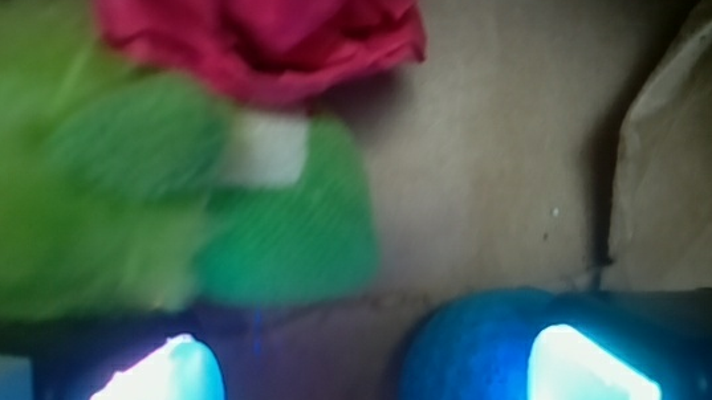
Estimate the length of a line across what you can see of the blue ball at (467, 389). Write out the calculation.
Physical size ~ 2.4 cm
Endpoints: (399, 388), (525, 390)
Size in pixels = sqrt((525 - 399)**2 + (390 - 388)**2) = 126 px
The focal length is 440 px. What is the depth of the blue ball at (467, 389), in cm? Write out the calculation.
Distance from the camera = focal length * physical size / size in pixels = 440 * 2.4 / 126 = 8.4 cm
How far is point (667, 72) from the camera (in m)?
0.074
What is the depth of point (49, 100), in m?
0.037
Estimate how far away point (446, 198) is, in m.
0.092
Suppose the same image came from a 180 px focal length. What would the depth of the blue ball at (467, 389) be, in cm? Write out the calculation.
Distance from the camera = focal length * physical size / size in pixels = 180 * 2.4 / 126 = 3.4 cm
